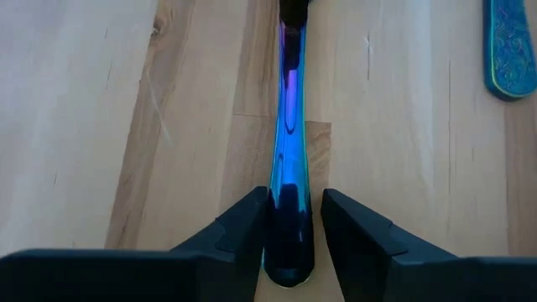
### Counting items across the picture from one side, which side, right or left, should you count from for the slim iridescent knife seen at (508, 49) to be counted after the iridescent purple-to-blue handle seen at (288, 254)? Answer in JSON.
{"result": "left"}

### To avoid crossing, the arm entering from the image's left edge should take which object, the slim iridescent knife seen at (508, 49) or the iridescent purple-to-blue handle seen at (288, 254)? Answer in JSON.
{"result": "the iridescent purple-to-blue handle"}

